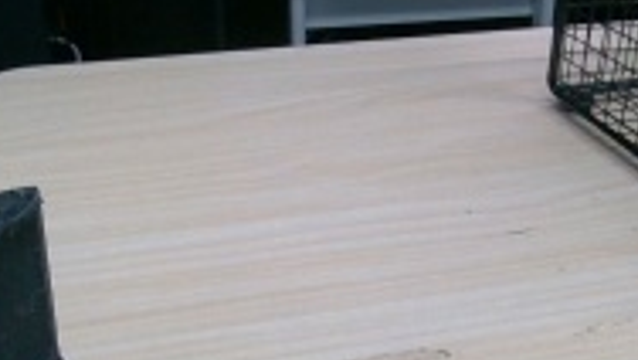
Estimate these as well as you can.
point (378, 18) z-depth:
189 cm
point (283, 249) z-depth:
28 cm
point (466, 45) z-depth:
50 cm
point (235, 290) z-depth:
26 cm
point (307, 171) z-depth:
34 cm
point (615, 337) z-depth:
23 cm
